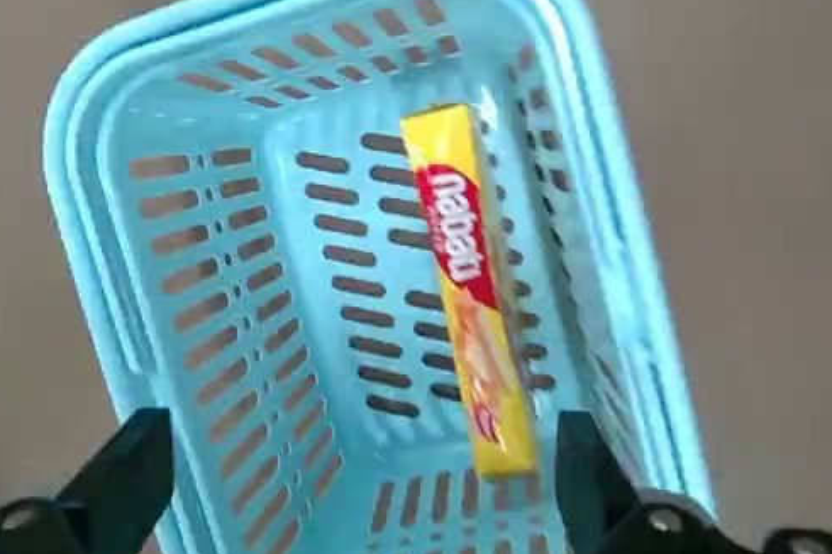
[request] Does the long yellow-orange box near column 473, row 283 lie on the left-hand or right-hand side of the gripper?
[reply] right
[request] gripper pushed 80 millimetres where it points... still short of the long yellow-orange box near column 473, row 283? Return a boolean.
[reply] true
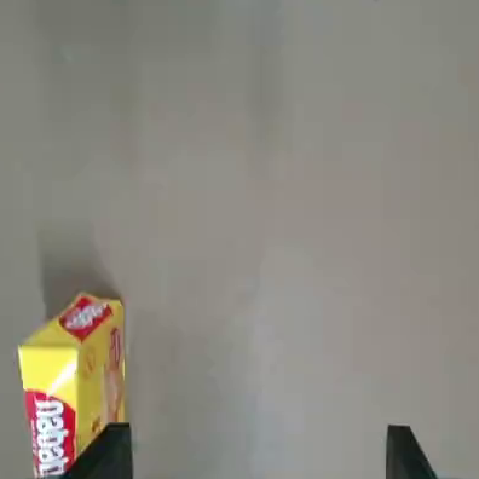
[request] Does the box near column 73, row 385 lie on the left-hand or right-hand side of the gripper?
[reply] left
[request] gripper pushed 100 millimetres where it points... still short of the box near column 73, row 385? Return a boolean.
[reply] true
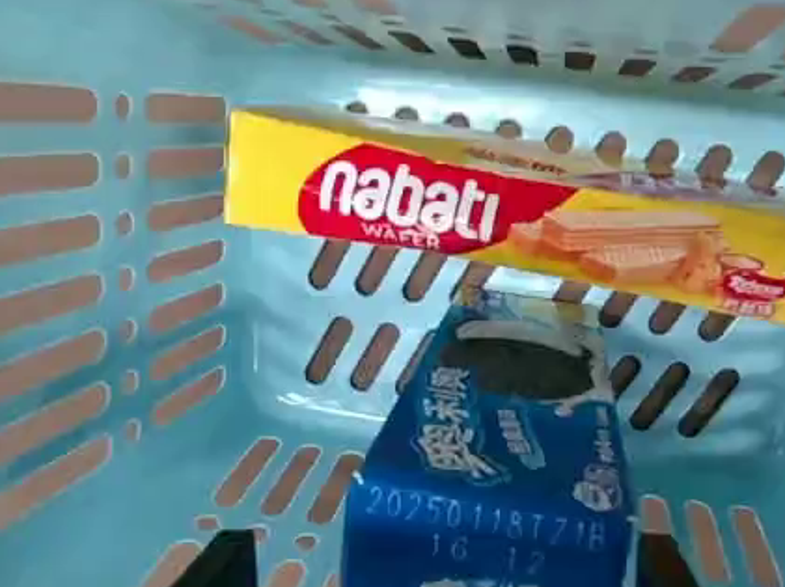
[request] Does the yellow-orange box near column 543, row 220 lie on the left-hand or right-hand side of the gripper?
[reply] right
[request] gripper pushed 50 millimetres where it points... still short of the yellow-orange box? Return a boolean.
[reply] true
